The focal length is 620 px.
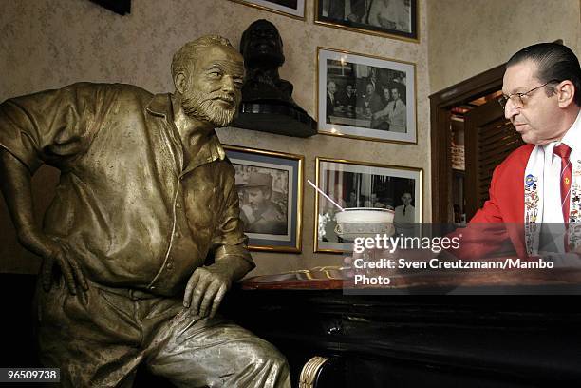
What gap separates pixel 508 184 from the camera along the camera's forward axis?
275cm

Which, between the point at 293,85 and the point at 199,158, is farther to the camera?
the point at 293,85

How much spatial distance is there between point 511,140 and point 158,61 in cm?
233

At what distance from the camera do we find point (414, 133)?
464 cm

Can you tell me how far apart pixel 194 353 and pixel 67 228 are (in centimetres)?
60

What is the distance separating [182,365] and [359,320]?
2.14ft

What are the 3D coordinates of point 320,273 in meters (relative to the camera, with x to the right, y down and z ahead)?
(0.10, 0.27, 2.09)

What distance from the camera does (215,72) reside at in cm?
221

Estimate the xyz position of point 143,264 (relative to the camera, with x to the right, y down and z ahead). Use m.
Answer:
(-0.49, 0.24, 2.05)

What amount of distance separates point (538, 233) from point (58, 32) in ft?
8.47

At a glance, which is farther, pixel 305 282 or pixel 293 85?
pixel 293 85

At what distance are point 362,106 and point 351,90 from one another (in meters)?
0.13

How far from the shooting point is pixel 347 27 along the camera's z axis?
4547 millimetres

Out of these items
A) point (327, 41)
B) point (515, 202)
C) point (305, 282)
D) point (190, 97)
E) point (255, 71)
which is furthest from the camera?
point (327, 41)

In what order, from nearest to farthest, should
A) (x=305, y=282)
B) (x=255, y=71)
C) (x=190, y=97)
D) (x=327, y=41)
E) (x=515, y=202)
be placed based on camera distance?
1. (x=305, y=282)
2. (x=190, y=97)
3. (x=515, y=202)
4. (x=255, y=71)
5. (x=327, y=41)

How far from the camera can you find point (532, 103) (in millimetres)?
2361

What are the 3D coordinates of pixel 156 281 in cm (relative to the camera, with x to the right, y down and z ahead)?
(-46, 30, 209)

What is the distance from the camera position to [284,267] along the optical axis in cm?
405

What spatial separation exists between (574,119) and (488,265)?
3.69 feet

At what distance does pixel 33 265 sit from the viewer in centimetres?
301

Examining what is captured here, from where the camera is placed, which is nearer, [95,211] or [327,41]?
[95,211]

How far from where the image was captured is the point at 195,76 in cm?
222

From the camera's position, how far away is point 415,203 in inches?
179
